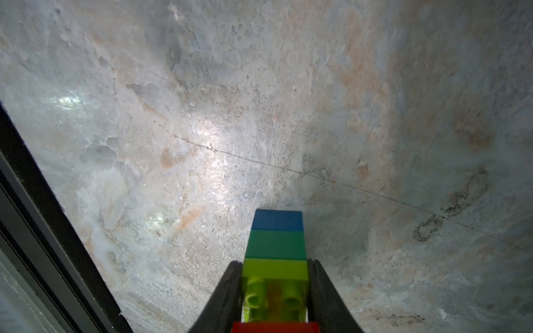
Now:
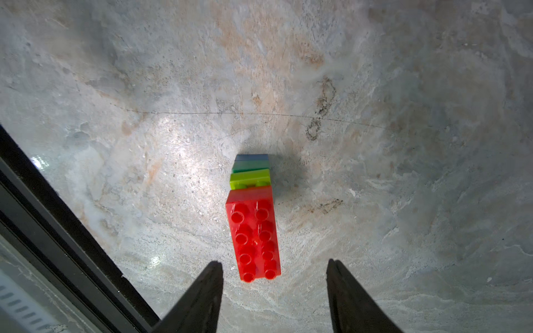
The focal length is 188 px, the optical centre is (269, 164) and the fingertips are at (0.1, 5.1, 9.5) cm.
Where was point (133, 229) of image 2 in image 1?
[145, 272]
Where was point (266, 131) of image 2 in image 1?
[359, 213]
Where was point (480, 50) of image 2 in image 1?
out of view
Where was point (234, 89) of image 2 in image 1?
[335, 148]
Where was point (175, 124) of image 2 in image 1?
[235, 171]
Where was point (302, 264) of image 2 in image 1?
out of view
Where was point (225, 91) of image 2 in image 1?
[321, 147]
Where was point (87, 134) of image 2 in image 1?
[114, 151]
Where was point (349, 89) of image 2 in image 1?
[510, 192]
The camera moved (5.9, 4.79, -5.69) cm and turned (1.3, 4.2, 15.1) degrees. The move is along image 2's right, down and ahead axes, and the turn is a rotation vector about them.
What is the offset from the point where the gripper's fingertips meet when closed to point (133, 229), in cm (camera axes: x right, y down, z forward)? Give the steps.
Match in image 1: (145, 272)
Lens distortion: small
With the camera's turn undone = (145, 272) rotated by (-1.3, -4.2, -15.1) degrees = (158, 316)
Disparity in y = 316 − 229 = 87 px
Pixels from centre = 316 − 164 = 152 px
Depth = (focal length × move down − pixels from centre × move ahead) / disparity = (188 × 4.79 − 152 × (-5.69)) / 87 = (900.52 − (-864.88)) / 87 = 1765.4 / 87 = 20.3 cm
Right of the camera ≈ -14.8 cm
Down from the camera ≈ 6.5 cm
Offset = (right, down, depth) − fingertips = (-14.8, 6.5, 20.3) − (0.1, 5.1, 9.5) = (-14.9, 1.4, 10.8) cm
If I closed now, would that point be between the fingertips? no
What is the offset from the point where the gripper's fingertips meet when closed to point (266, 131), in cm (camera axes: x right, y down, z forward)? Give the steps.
Match in image 1: (359, 213)
Lens distortion: small
With the camera's turn undone = (359, 213) rotated by (-1.3, -4.2, -15.1) degrees = (353, 193)
Disparity in x = 353 − 266 = 87 px
Pixels from centre = 353 − 269 = 84 px
Depth = (focal length × move right − pixels from centre × move ahead) / disparity = (188 × 5.9 − 84 × (-5.69)) / 87 = (1109.2 − (-477.96)) / 87 = 1587.16 / 87 = 18.2 cm
Right of the camera ≈ -0.3 cm
Down from the camera ≈ -3.0 cm
Offset = (right, down, depth) − fingertips = (-0.3, -3.0, 18.2) − (0.1, 5.1, 9.5) = (-0.4, -8.1, 8.7) cm
If I closed now, would that point be between the fingertips? no
